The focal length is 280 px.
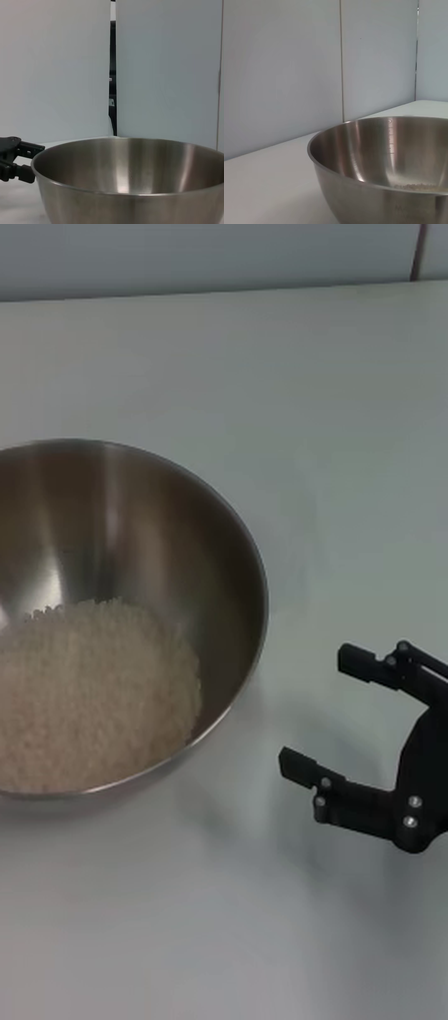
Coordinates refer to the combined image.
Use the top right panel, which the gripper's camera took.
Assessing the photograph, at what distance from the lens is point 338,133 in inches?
13.79

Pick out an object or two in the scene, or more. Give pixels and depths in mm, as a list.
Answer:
- bench [254,187]: 402 mm
- bowl [379,154]: 375 mm

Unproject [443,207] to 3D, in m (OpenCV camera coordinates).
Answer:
(0.073, 0.065, 0.193)

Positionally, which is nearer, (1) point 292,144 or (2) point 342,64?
(1) point 292,144

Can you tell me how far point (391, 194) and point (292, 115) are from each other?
16.69 inches

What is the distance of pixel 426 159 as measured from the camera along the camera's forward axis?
1.198 feet

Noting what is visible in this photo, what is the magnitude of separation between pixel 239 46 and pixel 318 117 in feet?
0.79

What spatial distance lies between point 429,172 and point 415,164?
0.065 feet

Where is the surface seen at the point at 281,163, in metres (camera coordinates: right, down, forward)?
(-0.093, 0.087, 0.484)

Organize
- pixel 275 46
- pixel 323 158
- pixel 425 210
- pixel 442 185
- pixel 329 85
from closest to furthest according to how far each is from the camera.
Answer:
pixel 425 210 → pixel 323 158 → pixel 442 185 → pixel 275 46 → pixel 329 85

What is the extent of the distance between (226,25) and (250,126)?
0.597 ft

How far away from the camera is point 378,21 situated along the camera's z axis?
2.521ft

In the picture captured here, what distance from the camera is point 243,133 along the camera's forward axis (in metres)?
0.53

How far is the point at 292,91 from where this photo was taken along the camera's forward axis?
590 millimetres

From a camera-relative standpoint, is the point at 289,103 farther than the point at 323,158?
Yes

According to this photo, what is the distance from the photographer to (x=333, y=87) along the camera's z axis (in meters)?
0.68

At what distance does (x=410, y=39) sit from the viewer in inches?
35.81

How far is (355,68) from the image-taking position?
2.384 feet
